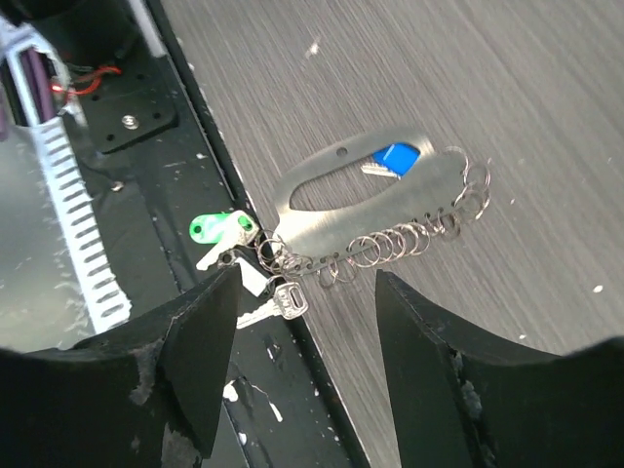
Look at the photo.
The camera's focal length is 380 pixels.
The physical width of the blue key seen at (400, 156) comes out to 2.4 centimetres.
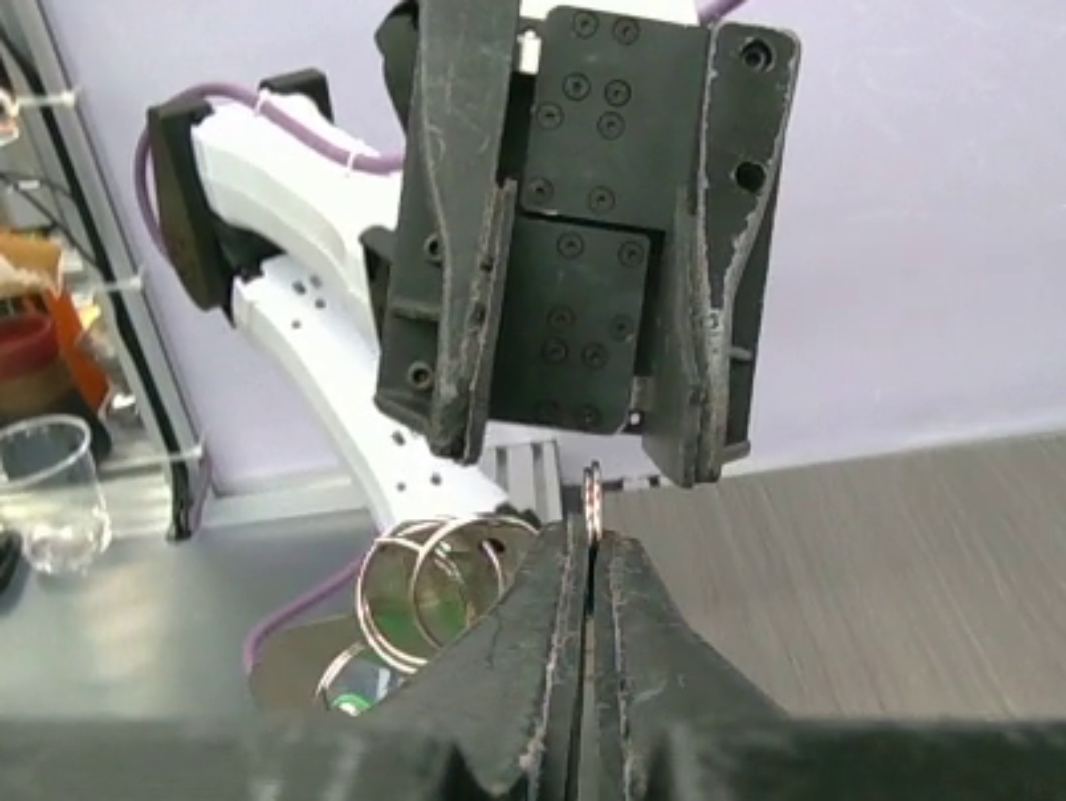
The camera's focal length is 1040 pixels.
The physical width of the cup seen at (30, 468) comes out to 8.3 centimetres.
